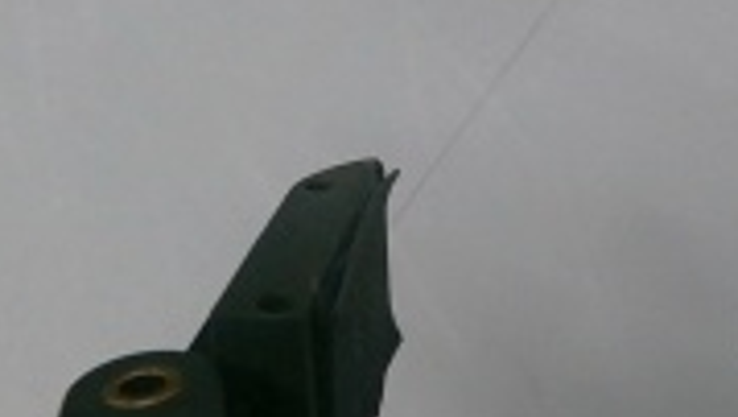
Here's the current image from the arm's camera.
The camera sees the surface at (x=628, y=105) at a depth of 0.177 m.
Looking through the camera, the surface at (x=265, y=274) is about 0.082 m away.
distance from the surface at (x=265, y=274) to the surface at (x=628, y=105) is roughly 0.117 m
